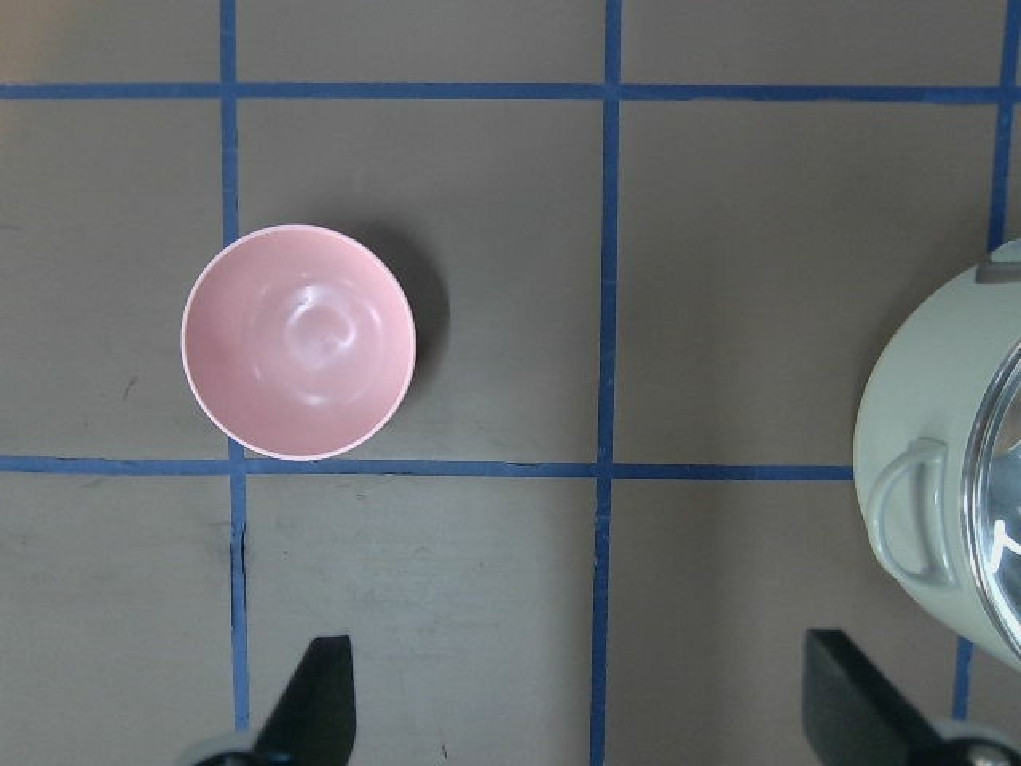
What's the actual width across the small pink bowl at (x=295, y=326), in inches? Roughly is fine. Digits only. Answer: 5
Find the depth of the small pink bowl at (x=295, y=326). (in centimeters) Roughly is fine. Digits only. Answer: 47
